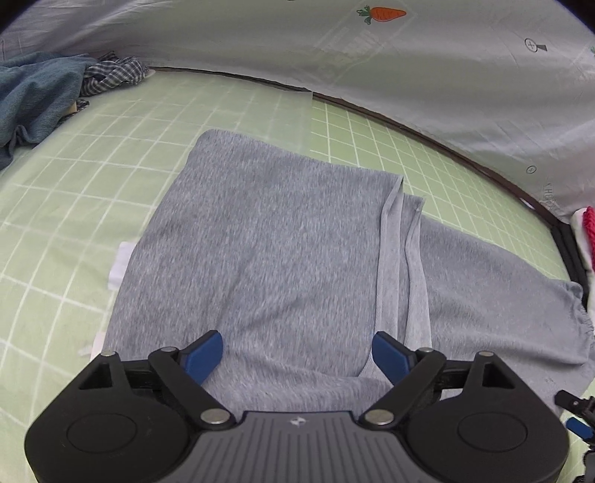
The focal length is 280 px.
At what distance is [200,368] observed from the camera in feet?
0.342

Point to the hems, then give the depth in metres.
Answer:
(390, 260), 0.208 metres

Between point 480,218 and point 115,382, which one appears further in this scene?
point 480,218

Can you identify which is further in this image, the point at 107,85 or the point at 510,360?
the point at 107,85

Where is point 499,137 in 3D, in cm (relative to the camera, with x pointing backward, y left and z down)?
(-38.4, -39.3, -25.6)

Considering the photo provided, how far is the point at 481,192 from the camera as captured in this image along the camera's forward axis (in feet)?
1.376

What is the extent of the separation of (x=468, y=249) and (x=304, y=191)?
19.4cm

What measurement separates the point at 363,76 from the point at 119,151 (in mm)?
372

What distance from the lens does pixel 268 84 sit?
379 mm

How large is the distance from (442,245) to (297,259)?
0.165 meters

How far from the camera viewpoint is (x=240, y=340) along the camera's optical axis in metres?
0.146

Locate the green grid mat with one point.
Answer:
(93, 156)

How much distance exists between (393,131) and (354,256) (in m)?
0.349

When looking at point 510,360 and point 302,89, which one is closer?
point 510,360

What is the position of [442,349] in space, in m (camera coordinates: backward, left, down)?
(-0.189, -0.114, 0.063)

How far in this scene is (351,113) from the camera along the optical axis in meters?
0.406

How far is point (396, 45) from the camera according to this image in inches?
11.77

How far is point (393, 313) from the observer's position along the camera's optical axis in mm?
186

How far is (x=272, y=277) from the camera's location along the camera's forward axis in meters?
0.171
